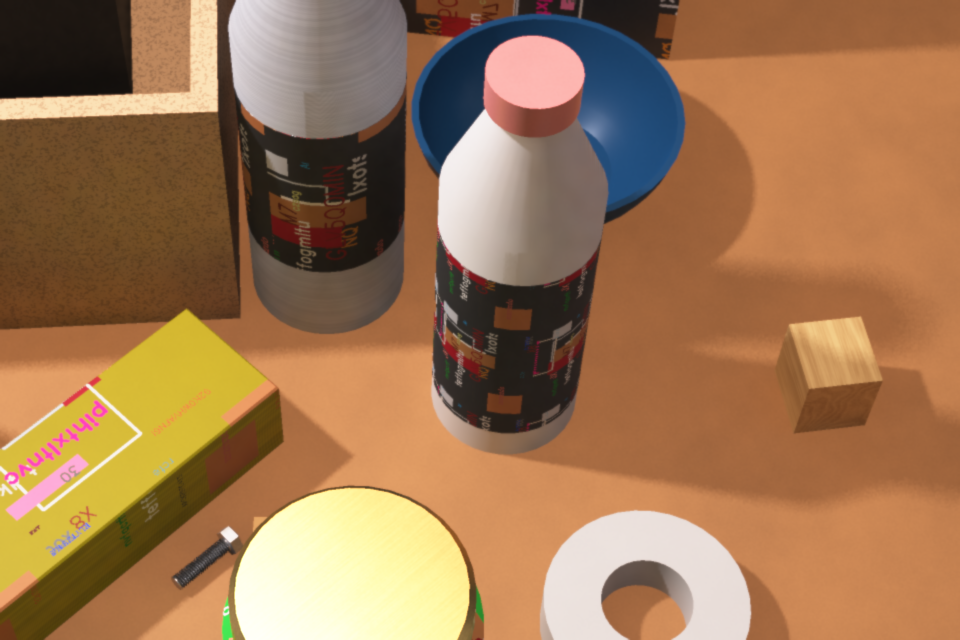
Depth-wise, which is further back, point <84, 7> or the bottle @ <517, 254>? Answer in a sentence.
Point <84, 7>, it's more distant.
Compute the depth of the block @ <827, 374> in camera coordinates. A rough figure will do. Answer in a sentence.
I'd say 66 cm.
Estimate how far the block @ <827, 374> lies from the bottle @ <517, 254> in the physical scene. A rough figure will do. Tell me briefly.
Straight line: 15 cm.
Which is farther out, point <573, 34> or the bolt @ <209, 557>? Answer in a sentence.
Point <573, 34> is farther.
camera to point <518, 25> distance pls
A rough figure will do. Tell me briefly.
Roughly 75 cm.
Is point <288, 309> further away from the camera than point <540, 55>?
yes
How far from the camera would you say point <496, 341> is? A rough figure will do. Answer in a sentence.
The depth is 62 cm.
Tell me the distance between point <540, 55> and the bolt @ <209, 557>. A rough figure will do. Tell me briefly.
Close to 22 cm.
